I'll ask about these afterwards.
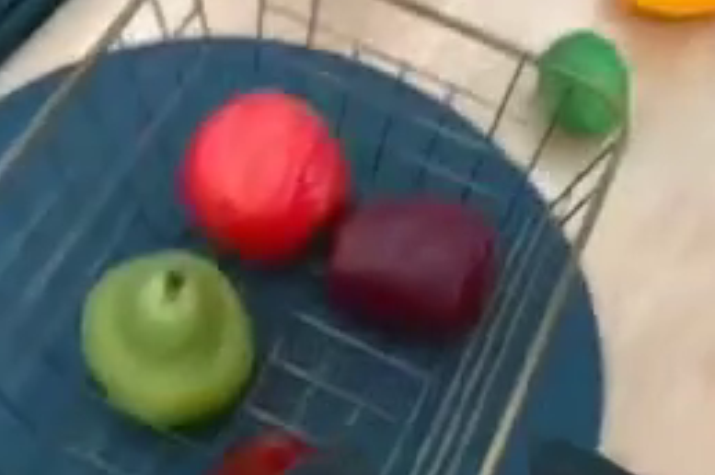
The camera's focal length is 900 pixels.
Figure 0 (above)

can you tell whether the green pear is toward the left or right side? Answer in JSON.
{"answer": "left"}
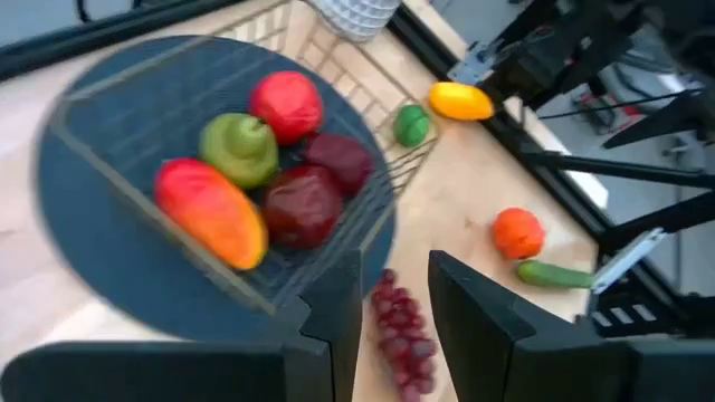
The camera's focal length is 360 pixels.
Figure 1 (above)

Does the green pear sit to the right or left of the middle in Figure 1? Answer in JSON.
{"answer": "left"}
